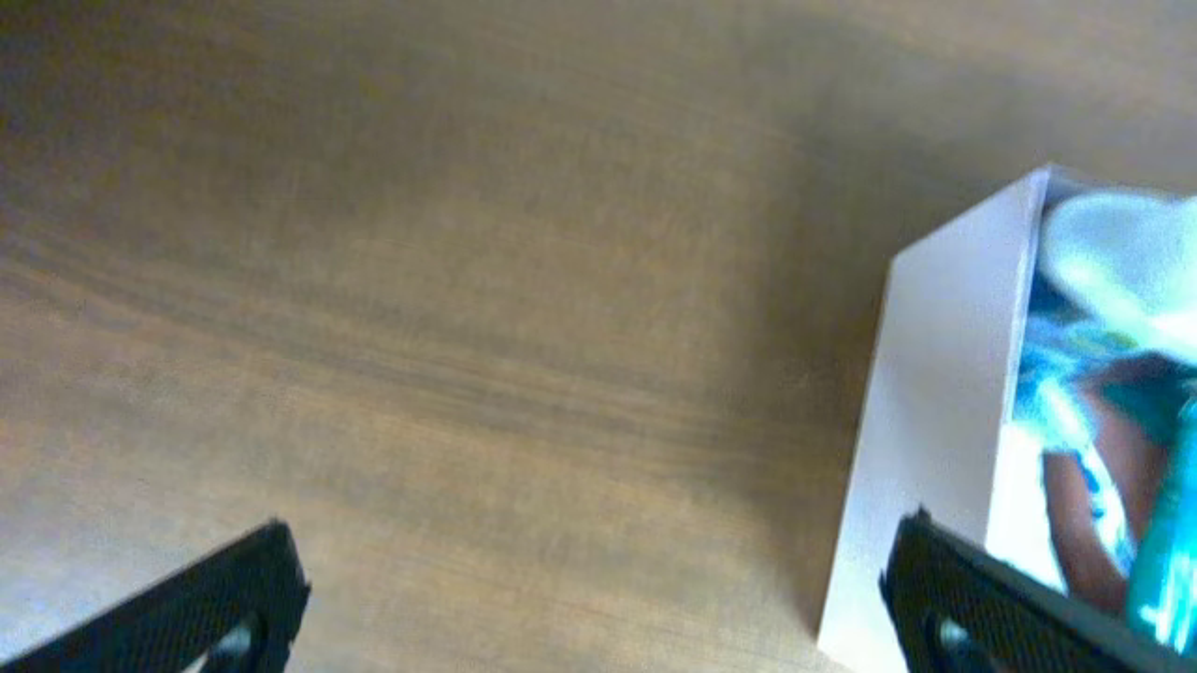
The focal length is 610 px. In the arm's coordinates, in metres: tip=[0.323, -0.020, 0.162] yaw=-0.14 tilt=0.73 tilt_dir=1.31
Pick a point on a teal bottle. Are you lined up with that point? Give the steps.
Teal bottle: at (1162, 595)
Going straight down, the gripper lands at: (555, 522)
Offset right in the picture ≈ 0.241 m
Offset up in the picture ≈ -0.027 m
Picture right, in the arm's axes = (cos(yaw), sin(yaw)) = (cos(-0.14), sin(-0.14)) = (0.990, -0.140)
Picture up, in the arm's axes = (-sin(yaw), cos(yaw)) = (0.140, 0.990)
Move = offset right × picture right + offset up × picture up = 0.241 × (0.990, -0.140) + (-0.027) × (0.140, 0.990) = (0.235, -0.060) m
Target = tip + move = (0.323, -0.020) + (0.235, -0.060) = (0.558, -0.080) m
Length of the move = √(0.235² + (-0.060)²) = 0.243 m
Lined up (within 0.02 m)? 0.243 ≥ 0.02, so no
